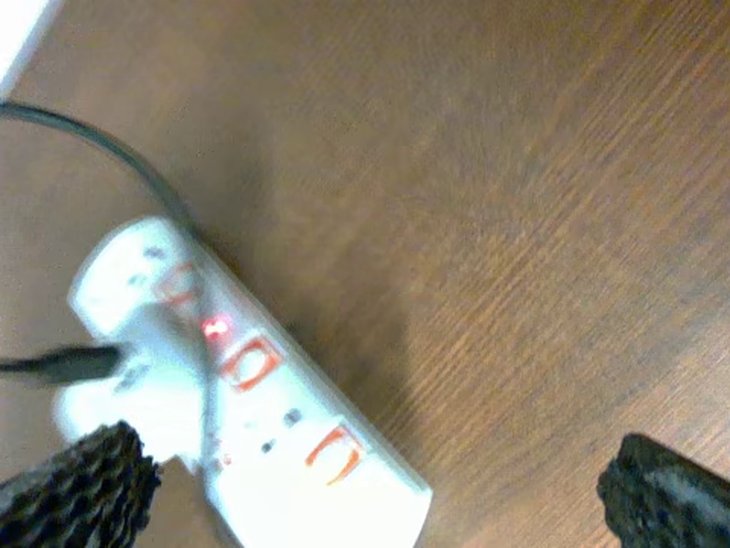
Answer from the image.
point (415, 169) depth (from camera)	22.3 centimeters
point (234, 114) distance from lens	26.9 centimeters
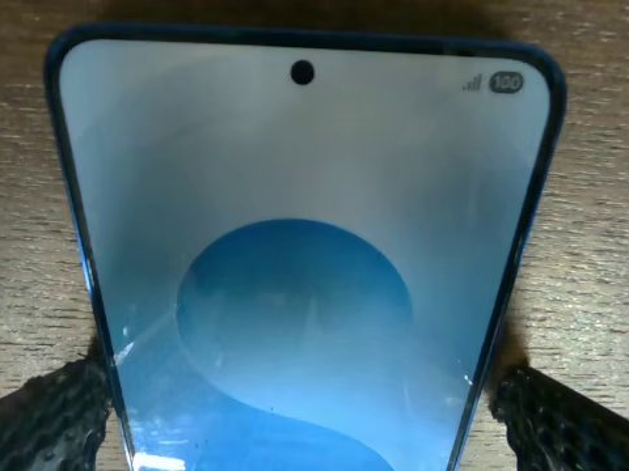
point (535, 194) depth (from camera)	7.3 centimeters
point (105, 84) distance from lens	6.4 centimeters
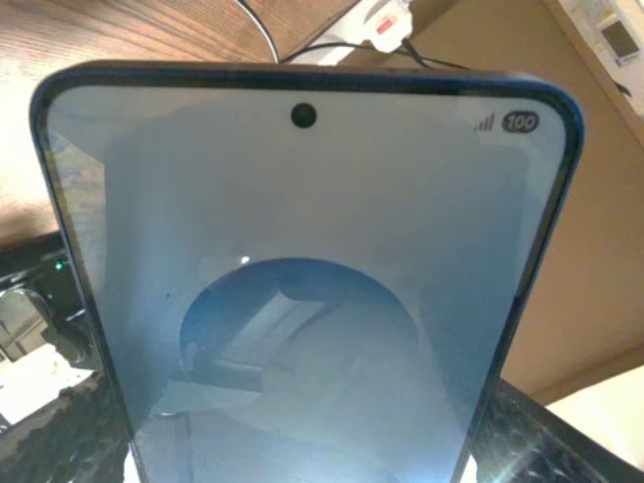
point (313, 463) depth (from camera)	9.3 centimeters
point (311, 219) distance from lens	6.7 centimeters
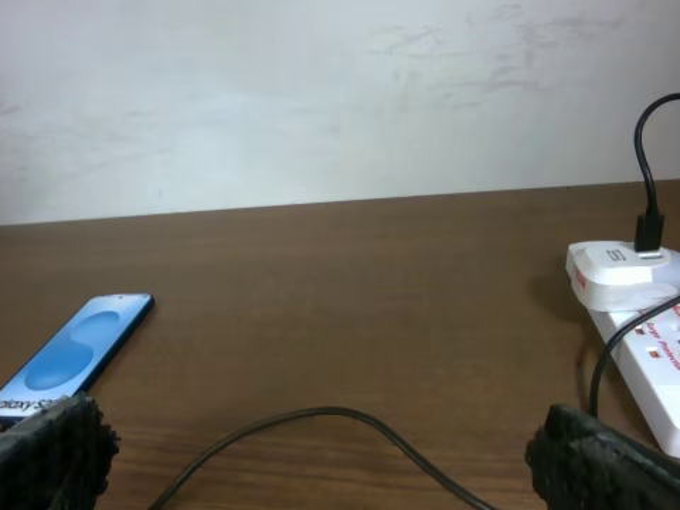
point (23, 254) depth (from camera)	60.9 centimeters
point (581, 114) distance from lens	54.6 centimeters
